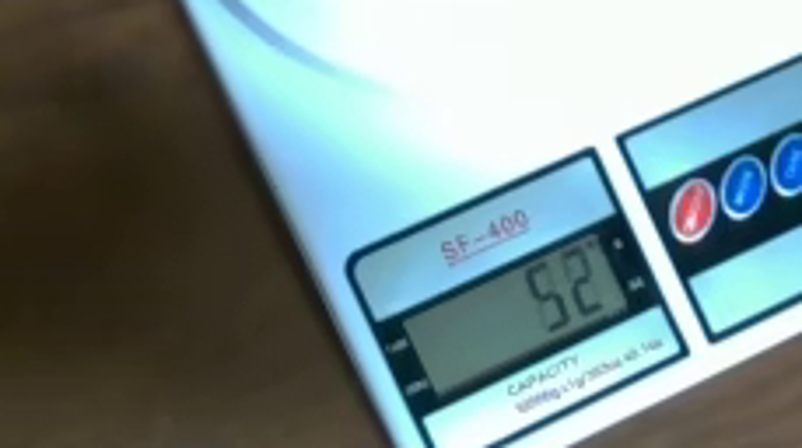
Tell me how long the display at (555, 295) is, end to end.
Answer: 0.050 meters
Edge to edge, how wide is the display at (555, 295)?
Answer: 0.020 meters
